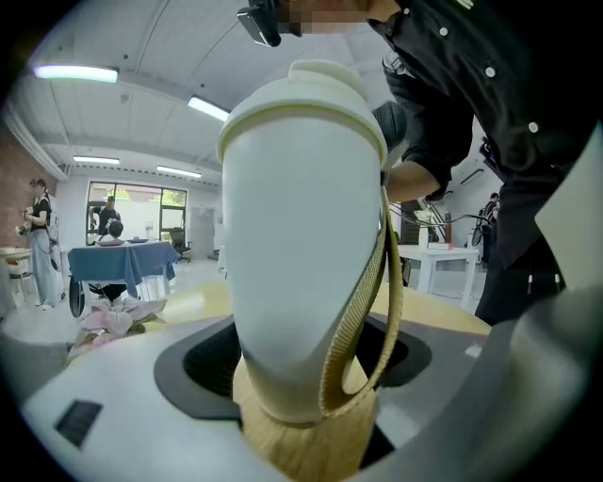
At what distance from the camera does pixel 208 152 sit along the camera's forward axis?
2809 millimetres

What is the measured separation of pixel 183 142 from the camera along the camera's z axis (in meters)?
2.215

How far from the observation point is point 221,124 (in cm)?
200.9

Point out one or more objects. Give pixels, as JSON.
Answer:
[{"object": "white bottle", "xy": [297, 246]}]
